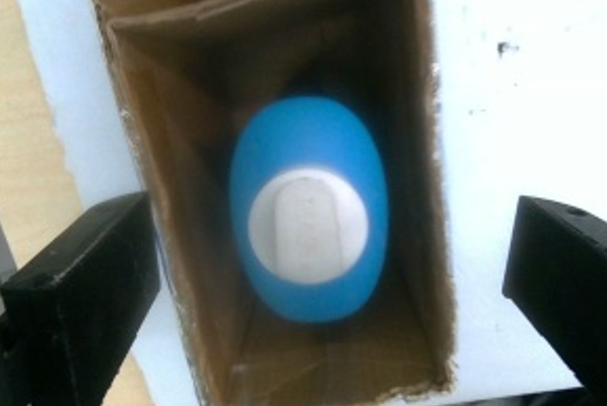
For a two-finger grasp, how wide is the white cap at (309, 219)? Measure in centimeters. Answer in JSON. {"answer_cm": 3.3}
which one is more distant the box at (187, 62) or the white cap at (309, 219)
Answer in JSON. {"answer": "box"}
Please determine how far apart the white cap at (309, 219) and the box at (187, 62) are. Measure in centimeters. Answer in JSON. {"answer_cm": 13.2}
